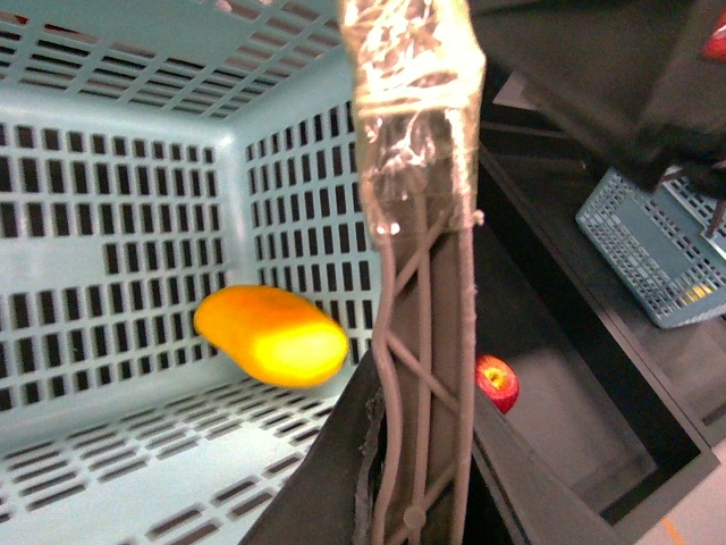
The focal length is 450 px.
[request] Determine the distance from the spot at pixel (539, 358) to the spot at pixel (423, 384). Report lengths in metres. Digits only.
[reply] 0.714
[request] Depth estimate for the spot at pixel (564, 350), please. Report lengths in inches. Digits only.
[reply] 29.6
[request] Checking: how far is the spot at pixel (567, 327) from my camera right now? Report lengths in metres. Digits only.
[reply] 0.780
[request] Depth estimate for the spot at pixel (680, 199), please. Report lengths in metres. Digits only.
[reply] 0.908
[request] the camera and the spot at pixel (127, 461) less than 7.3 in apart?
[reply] No
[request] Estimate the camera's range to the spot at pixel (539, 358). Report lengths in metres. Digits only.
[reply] 0.718
